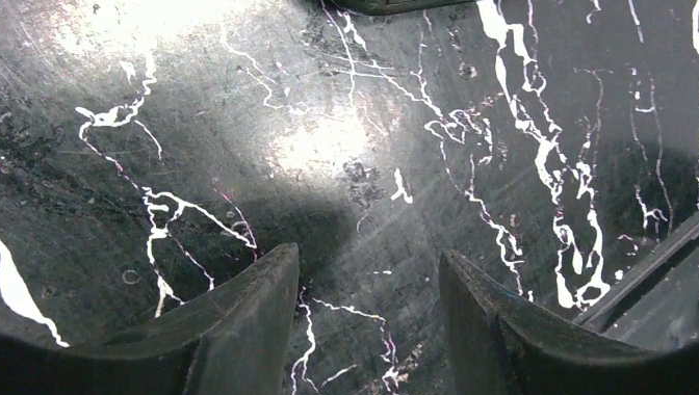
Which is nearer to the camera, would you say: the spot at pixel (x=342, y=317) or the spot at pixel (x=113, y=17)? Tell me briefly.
Closer: the spot at pixel (x=113, y=17)

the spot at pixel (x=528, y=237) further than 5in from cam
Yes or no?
yes

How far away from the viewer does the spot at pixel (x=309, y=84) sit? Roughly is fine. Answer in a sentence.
That's 6in.

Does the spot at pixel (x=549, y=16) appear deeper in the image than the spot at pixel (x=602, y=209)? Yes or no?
no

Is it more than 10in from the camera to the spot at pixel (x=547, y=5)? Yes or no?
no

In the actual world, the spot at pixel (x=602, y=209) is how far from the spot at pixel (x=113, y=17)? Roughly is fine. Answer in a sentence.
The distance is about 10in.

